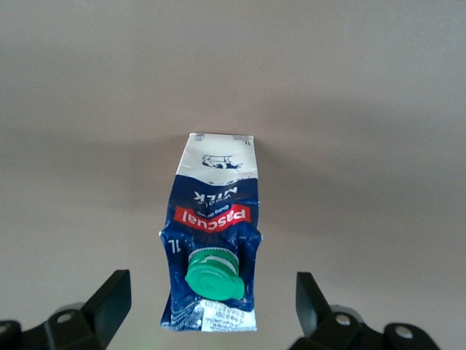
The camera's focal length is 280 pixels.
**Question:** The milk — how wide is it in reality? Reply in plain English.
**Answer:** Something like 5.8 centimeters.

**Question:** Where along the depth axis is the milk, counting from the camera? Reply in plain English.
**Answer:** It's roughly 17.5 centimeters from the lens.

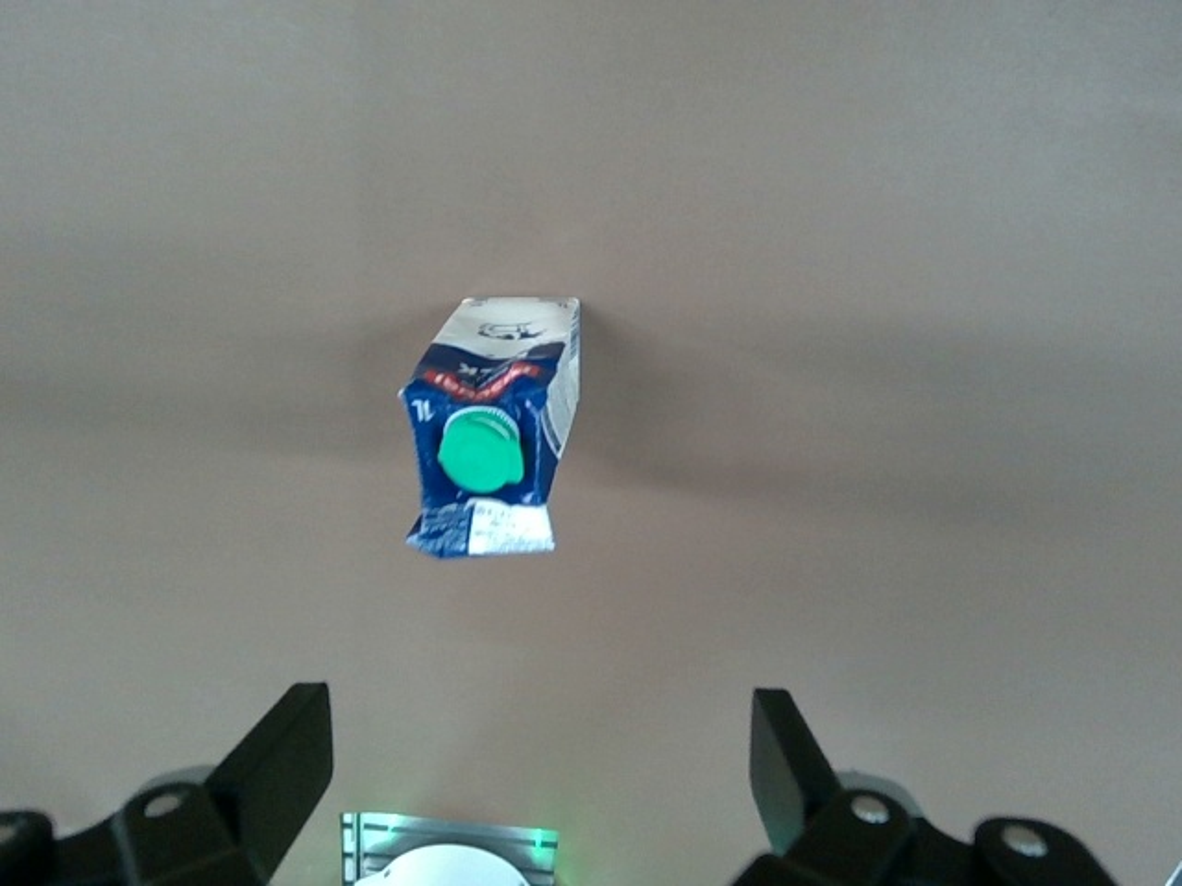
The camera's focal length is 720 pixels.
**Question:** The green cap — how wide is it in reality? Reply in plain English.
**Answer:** Something like 3.4 centimeters.

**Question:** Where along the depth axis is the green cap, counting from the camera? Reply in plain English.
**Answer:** It's roughly 28.0 centimeters from the lens.

